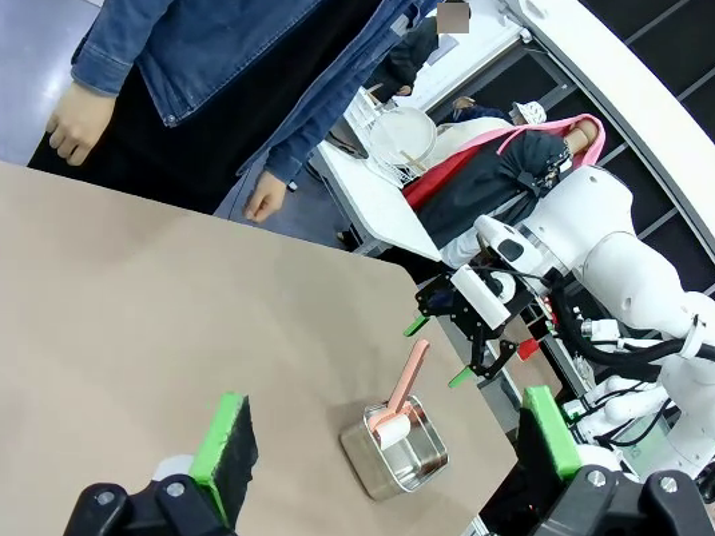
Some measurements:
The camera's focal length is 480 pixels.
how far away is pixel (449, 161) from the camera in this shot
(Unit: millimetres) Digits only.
2096
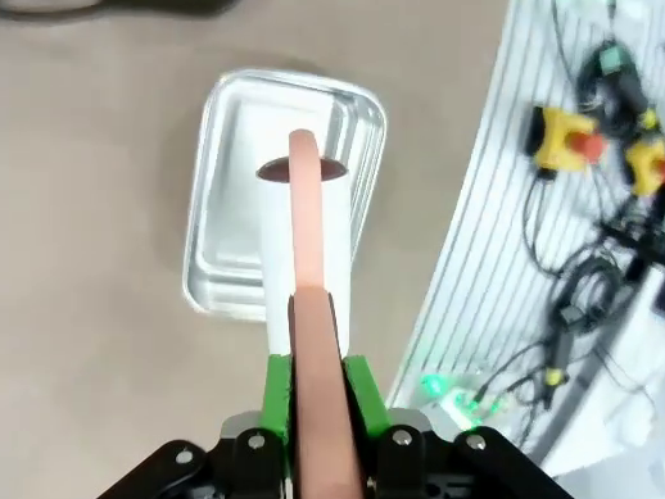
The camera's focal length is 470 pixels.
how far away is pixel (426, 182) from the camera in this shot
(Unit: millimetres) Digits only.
418
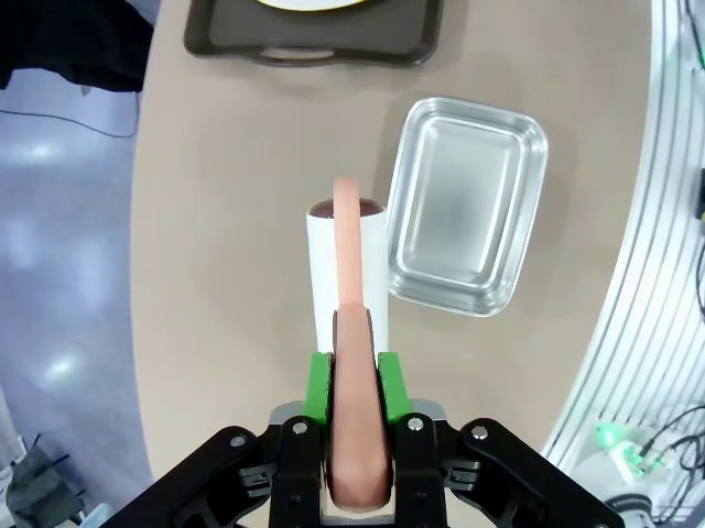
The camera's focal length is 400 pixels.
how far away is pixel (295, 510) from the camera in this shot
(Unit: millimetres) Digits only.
76
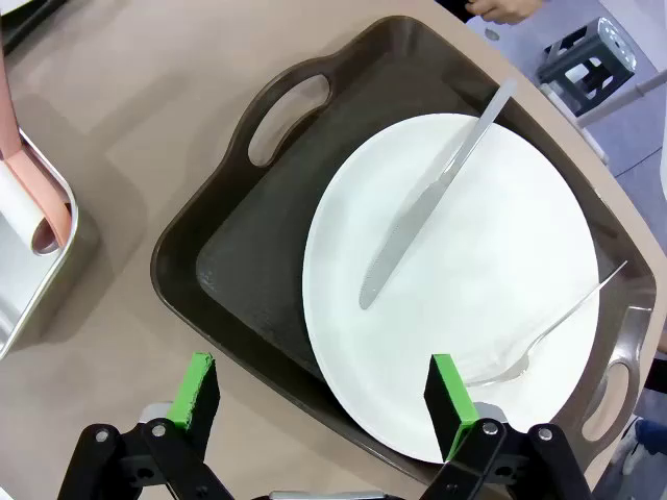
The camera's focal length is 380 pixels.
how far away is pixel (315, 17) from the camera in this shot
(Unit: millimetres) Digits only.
278
